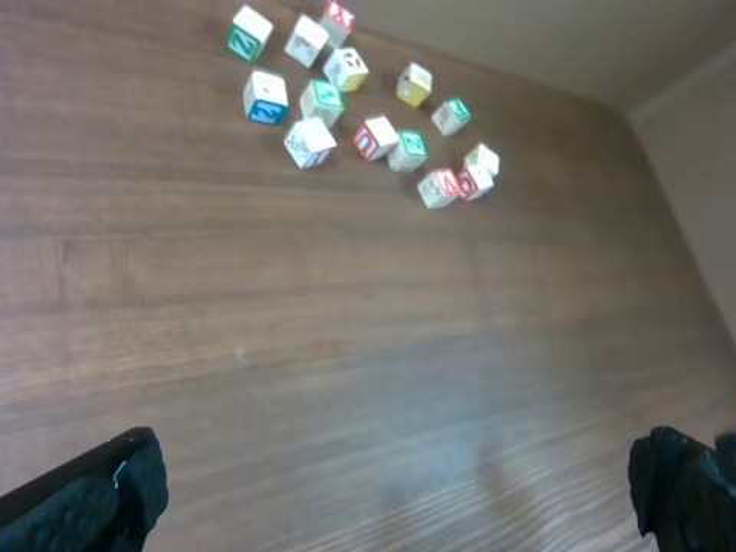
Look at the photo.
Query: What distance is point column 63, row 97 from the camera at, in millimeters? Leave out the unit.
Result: 376
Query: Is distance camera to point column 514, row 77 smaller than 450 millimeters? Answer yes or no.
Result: no
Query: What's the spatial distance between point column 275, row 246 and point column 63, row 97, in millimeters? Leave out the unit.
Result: 184
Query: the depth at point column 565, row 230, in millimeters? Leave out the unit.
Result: 660
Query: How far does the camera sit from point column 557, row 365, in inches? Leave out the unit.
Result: 21.4
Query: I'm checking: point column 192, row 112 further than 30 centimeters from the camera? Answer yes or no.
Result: yes
